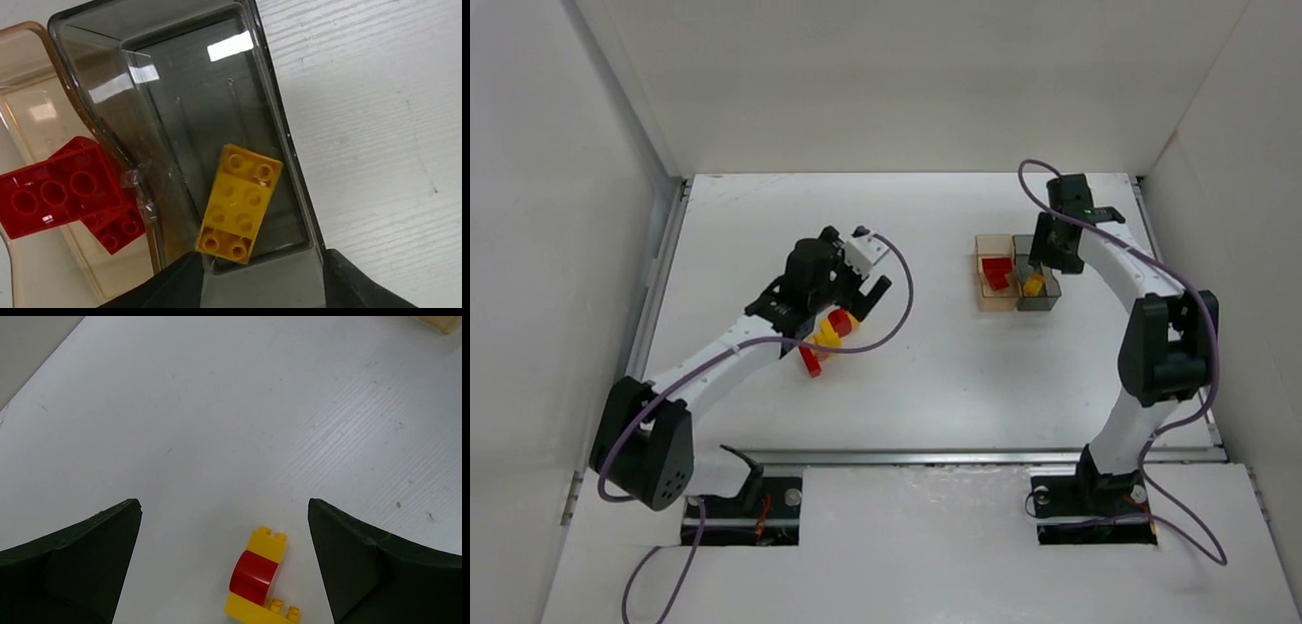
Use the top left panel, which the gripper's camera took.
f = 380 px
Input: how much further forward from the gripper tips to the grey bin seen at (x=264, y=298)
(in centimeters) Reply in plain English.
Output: The grey bin seen at (x=264, y=298) is 1.7 cm ahead.
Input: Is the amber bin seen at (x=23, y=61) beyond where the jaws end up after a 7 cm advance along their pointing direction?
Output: Yep
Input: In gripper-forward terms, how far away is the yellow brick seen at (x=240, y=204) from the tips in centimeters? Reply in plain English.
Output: 5.4 cm in the pointing direction.
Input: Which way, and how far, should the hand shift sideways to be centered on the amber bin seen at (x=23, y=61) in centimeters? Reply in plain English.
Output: My estimate is 11.8 cm to the left.
